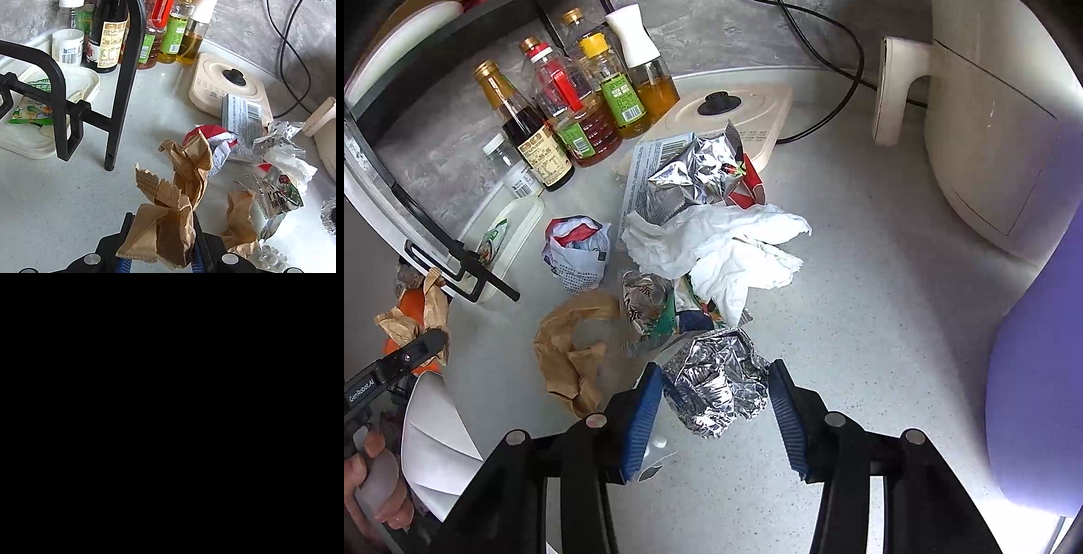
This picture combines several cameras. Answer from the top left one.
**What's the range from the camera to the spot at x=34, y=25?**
27.3 centimetres

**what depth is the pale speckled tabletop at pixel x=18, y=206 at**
17.9 centimetres

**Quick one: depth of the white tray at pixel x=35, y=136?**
22.0 centimetres

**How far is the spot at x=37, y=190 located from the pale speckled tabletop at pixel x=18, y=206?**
2.9 centimetres

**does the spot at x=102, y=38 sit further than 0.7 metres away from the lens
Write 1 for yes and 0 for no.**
0

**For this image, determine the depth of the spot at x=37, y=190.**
19.9 centimetres

